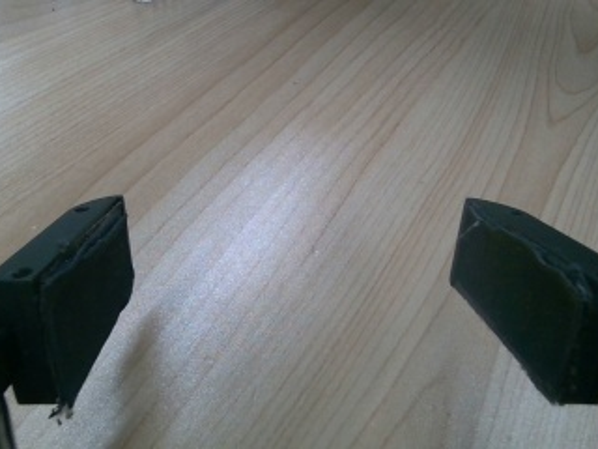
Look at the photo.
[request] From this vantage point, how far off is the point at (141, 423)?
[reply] The camera's distance to the point at (141, 423) comes out to 104 millimetres.
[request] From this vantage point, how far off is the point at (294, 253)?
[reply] The camera's distance to the point at (294, 253) comes out to 138 millimetres.
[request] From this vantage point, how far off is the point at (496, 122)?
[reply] The camera's distance to the point at (496, 122) comes out to 192 millimetres.
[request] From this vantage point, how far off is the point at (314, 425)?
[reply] The camera's distance to the point at (314, 425) comes out to 112 millimetres.
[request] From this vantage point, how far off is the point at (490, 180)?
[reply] The camera's distance to the point at (490, 180) comes out to 172 millimetres.
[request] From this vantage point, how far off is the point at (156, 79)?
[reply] The camera's distance to the point at (156, 79) comes out to 170 millimetres.
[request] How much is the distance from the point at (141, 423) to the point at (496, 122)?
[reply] The vector from the point at (141, 423) to the point at (496, 122) has a length of 187 millimetres.
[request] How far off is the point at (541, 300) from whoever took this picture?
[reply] Seen from the camera, the point at (541, 300) lies at a depth of 79 millimetres.
